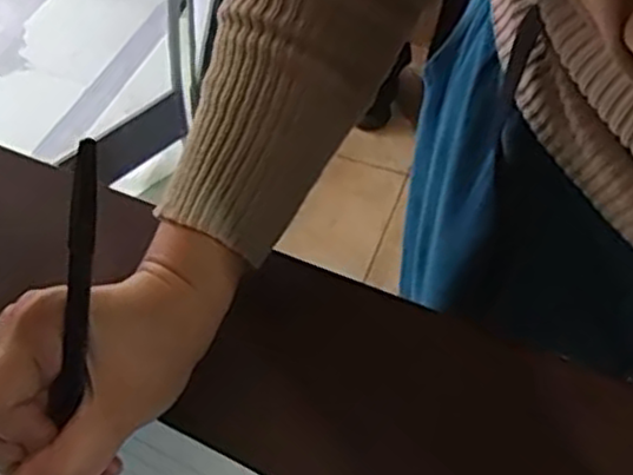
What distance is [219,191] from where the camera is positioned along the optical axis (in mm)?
336

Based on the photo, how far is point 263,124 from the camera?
0.34 meters

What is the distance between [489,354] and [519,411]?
2.8 cm

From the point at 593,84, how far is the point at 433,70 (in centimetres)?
20.6

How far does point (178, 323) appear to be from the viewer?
318 mm

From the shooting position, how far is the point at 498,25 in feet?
1.42

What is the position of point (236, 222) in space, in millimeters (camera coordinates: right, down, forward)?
(-34, -6, 337)

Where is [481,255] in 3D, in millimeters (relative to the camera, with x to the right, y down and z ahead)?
(100, 11, 499)

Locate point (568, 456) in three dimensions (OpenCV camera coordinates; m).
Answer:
(0.109, 0.096, 0.358)

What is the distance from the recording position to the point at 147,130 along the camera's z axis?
1381mm

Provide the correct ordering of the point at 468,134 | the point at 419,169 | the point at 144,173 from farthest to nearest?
the point at 144,173 > the point at 419,169 > the point at 468,134

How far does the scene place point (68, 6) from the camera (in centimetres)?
173.2

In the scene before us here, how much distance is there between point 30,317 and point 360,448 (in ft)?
0.54

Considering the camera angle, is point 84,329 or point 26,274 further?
point 26,274

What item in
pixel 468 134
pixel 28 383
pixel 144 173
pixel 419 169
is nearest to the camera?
pixel 28 383

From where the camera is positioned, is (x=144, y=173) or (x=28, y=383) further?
(x=144, y=173)

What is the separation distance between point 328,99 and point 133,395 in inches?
5.98

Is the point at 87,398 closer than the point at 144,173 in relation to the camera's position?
Yes

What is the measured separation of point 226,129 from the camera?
1.122 feet

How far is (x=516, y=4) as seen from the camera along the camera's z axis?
0.41 m

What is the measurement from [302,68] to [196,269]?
0.315 feet

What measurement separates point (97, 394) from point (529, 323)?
0.933ft

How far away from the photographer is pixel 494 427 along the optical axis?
0.37 meters
